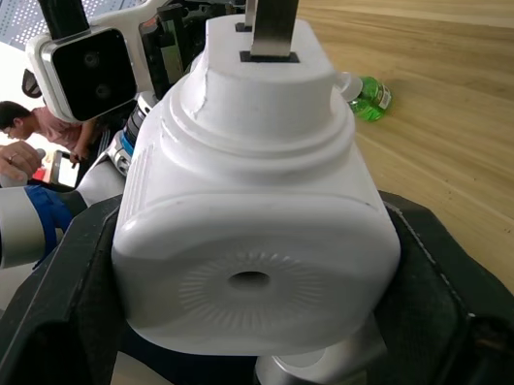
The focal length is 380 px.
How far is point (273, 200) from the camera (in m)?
0.063
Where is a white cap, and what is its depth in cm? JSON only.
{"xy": [350, 84], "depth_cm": 41.7}
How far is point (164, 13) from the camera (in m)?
0.201
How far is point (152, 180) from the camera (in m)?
0.071
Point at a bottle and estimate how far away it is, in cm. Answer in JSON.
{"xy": [368, 95], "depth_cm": 42.7}
